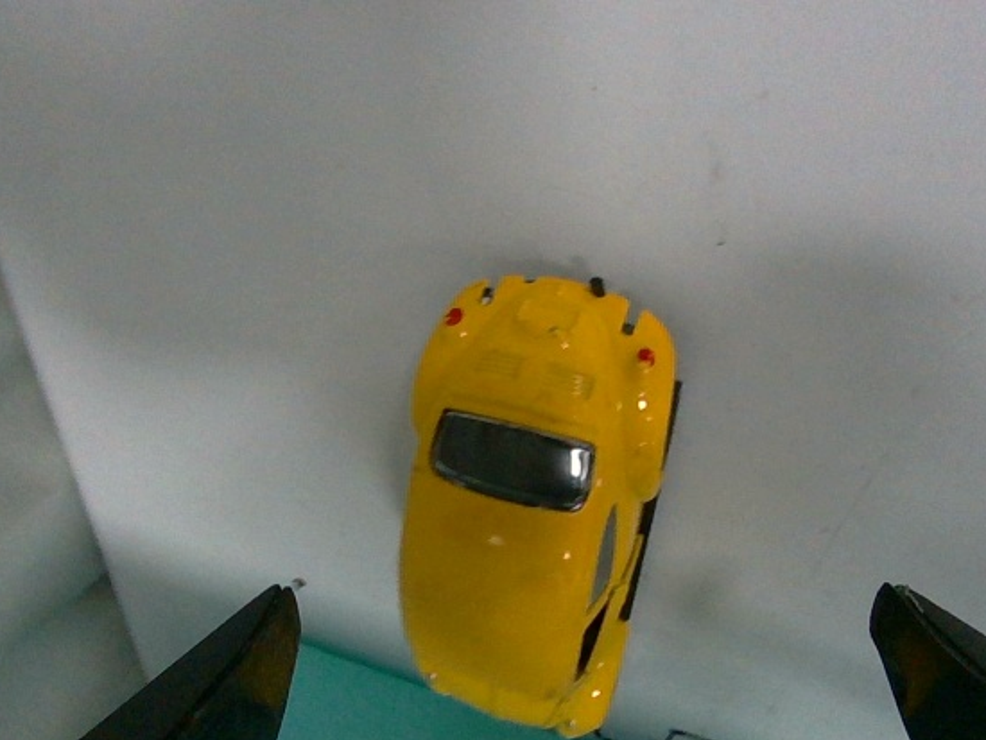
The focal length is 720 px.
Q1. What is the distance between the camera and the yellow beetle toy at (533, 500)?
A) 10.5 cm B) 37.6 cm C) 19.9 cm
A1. A

